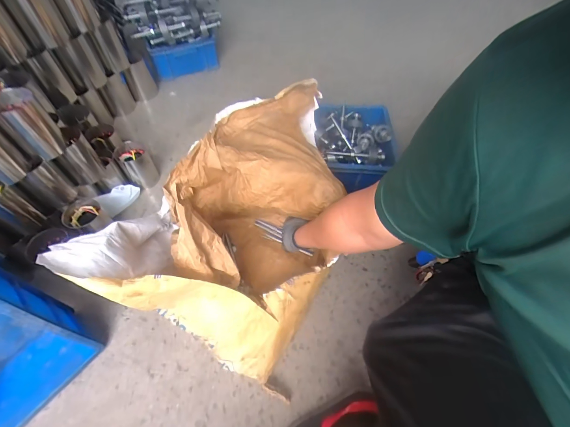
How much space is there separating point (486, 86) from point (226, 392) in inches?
27.03

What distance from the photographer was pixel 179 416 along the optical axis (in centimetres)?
59.6

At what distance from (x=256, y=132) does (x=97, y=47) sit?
57.4cm

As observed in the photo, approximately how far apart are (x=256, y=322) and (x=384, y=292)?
1.111 ft

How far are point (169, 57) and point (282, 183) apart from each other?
83.4 centimetres

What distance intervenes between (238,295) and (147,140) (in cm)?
77.6

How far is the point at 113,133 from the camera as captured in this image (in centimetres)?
87.1

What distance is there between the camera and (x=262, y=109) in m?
0.895

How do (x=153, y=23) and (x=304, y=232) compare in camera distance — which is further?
(x=153, y=23)

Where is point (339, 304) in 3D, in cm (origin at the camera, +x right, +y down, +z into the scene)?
(13.7, 22.8, 73.6)

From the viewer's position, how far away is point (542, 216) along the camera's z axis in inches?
7.18

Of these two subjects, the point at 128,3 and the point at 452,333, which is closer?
the point at 452,333

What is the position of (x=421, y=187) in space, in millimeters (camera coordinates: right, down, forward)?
(127, -24, 272)

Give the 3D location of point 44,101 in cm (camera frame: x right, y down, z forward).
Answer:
(-63.9, -29.6, 74.4)

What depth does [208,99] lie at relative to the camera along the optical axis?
123.0 cm

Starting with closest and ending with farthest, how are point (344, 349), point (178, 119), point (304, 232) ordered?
point (304, 232) → point (344, 349) → point (178, 119)

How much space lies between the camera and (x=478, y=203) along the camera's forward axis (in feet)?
0.712

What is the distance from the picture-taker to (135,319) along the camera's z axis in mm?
695

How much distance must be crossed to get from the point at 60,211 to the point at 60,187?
0.220ft

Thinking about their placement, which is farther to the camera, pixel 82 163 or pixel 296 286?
pixel 82 163

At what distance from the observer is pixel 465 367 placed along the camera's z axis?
0.281m

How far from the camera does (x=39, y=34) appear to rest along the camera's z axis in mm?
738

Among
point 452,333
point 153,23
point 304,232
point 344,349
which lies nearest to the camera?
point 452,333
